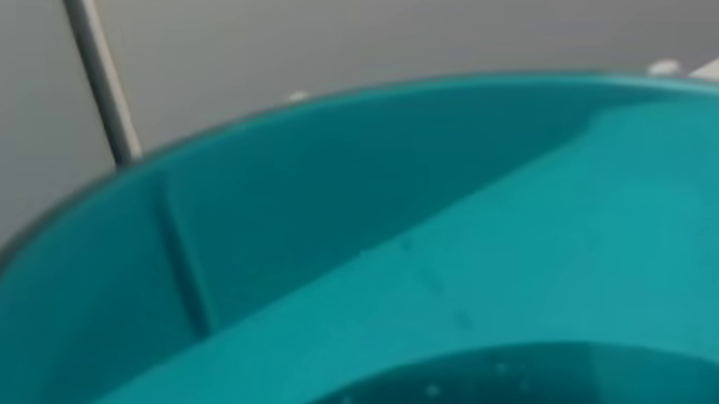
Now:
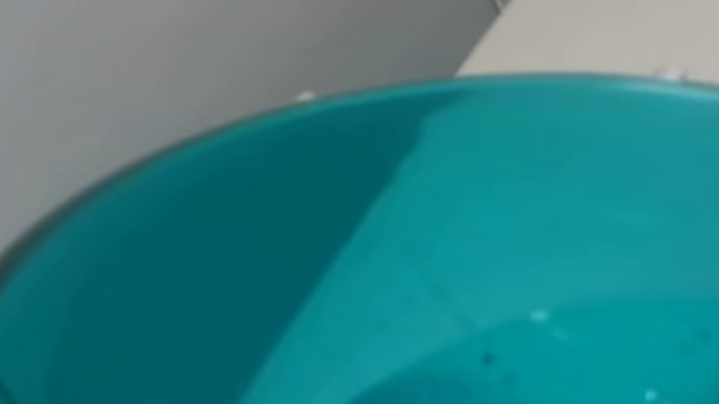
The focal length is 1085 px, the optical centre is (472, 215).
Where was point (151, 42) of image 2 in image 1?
out of view
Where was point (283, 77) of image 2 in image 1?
out of view
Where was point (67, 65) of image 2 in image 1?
out of view
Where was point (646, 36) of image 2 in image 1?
out of view
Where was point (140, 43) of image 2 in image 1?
out of view
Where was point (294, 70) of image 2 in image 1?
out of view
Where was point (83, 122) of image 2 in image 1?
out of view
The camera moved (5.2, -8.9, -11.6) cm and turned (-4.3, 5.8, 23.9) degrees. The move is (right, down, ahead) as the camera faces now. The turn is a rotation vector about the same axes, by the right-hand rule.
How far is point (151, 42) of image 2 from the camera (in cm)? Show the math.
Match in image 1: out of view, so can't triangulate
Depth by eye ≈ 48.9 cm
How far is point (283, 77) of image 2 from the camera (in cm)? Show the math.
Match in image 1: out of view, so can't triangulate
Depth by eye ≈ 54.7 cm
